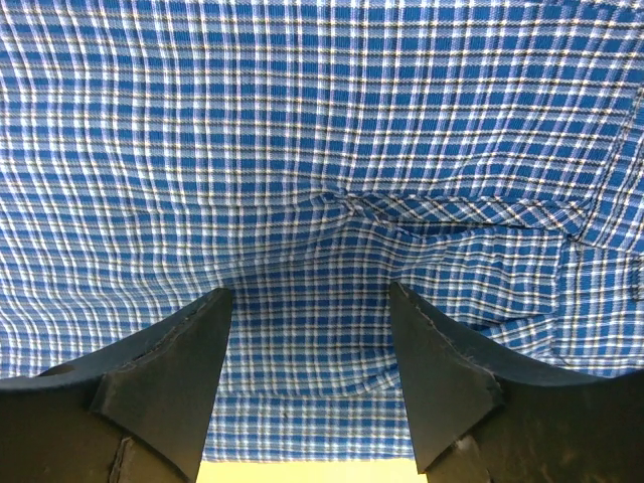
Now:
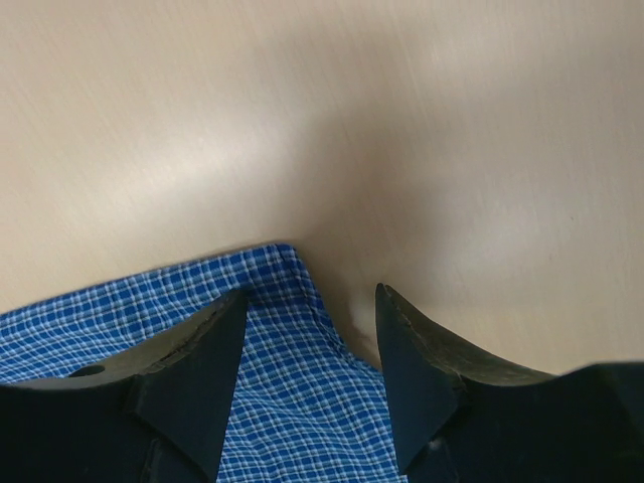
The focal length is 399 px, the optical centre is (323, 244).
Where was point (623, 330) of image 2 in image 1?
out of view
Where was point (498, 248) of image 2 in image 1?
out of view
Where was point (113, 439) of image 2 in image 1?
on the gripper
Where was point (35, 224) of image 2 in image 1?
out of view
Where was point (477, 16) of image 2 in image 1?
out of view
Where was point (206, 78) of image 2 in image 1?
out of view
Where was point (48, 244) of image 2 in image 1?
out of view
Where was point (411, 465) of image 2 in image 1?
on the gripper
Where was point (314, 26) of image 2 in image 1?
out of view
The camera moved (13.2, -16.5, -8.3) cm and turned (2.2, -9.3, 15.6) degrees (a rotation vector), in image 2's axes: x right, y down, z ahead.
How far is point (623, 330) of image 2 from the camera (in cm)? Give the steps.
In image 1: out of view, so can't triangulate
Depth by eye: about 15.6 cm
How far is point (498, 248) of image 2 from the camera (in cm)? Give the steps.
In image 1: out of view, so can't triangulate
Depth by eye: about 14.9 cm
